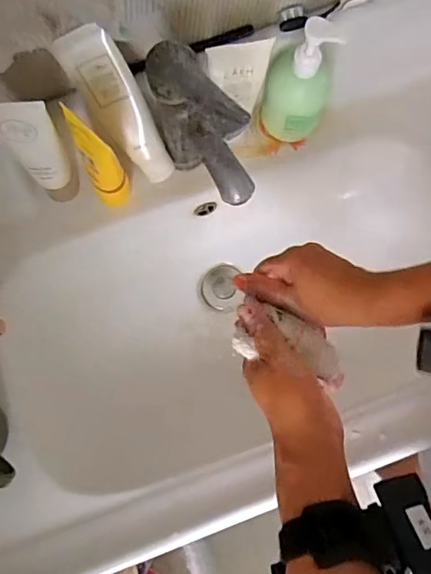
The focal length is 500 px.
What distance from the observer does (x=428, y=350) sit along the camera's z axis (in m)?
0.357

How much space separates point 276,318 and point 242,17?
1.073 ft

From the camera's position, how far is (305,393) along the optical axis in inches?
14.31

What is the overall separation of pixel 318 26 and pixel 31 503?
535mm

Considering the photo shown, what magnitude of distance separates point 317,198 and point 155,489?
0.400 metres

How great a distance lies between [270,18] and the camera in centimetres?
53.7

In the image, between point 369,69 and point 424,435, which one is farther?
point 369,69

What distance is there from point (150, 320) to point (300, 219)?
0.778 ft

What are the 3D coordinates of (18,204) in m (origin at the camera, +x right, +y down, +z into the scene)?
(-0.222, -0.092, 0.558)

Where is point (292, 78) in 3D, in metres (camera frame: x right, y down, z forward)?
(0.078, -0.213, 0.516)

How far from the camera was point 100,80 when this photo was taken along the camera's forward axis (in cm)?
47.9

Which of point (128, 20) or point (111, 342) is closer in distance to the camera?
point (128, 20)

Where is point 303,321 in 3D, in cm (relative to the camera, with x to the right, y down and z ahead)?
(7.4, 2.9, 42.4)

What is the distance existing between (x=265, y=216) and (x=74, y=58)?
0.306 meters

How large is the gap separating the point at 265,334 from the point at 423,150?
34.1 centimetres

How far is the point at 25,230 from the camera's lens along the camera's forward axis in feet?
1.852

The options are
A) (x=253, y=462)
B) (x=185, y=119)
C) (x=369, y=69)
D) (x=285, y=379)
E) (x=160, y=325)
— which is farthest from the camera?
(x=160, y=325)

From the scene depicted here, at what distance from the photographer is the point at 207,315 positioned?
66.3 centimetres

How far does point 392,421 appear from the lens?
505mm

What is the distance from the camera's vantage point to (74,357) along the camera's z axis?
23.05 inches

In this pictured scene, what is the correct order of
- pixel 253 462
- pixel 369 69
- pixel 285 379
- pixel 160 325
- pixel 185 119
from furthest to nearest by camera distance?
pixel 160 325
pixel 369 69
pixel 253 462
pixel 185 119
pixel 285 379

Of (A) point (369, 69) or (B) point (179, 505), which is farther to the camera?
(A) point (369, 69)

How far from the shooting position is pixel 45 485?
513mm
